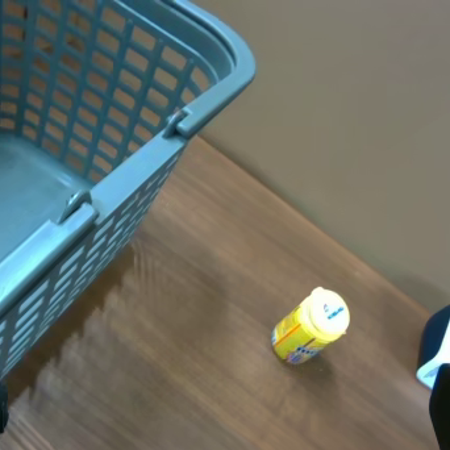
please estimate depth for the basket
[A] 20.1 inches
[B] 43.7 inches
A
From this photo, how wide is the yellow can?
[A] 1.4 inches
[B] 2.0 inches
B
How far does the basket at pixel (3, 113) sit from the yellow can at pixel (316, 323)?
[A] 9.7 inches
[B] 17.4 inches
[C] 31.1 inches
B
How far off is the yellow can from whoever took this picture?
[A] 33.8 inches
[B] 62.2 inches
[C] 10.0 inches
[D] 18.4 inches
D
